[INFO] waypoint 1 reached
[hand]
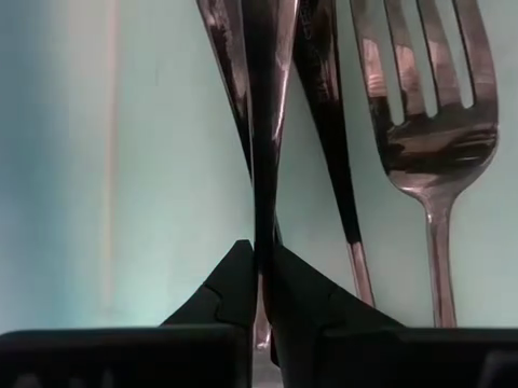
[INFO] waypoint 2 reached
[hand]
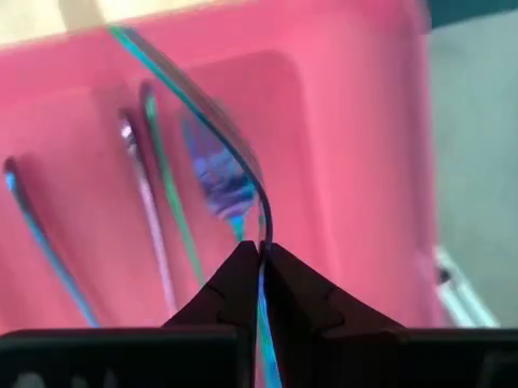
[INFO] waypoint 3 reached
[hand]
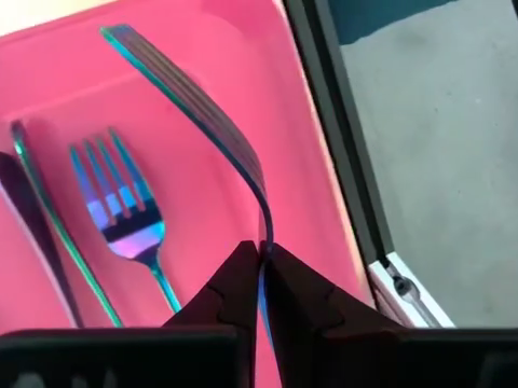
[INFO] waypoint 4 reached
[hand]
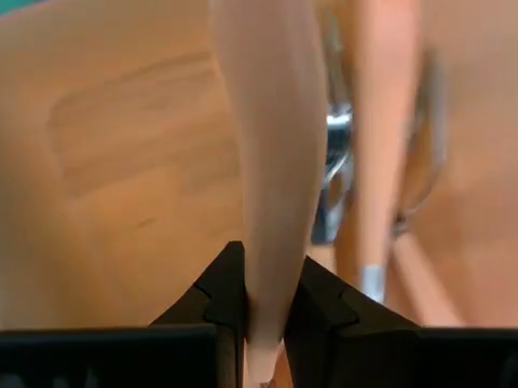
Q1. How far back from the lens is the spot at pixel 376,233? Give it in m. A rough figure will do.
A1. 0.16 m.

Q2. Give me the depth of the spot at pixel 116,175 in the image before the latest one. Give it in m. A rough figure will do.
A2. 0.14 m.

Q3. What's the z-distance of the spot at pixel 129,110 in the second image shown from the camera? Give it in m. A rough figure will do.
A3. 0.15 m.

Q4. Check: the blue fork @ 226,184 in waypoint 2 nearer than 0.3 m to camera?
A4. Yep.

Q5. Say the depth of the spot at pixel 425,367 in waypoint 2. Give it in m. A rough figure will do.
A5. 0.04 m.

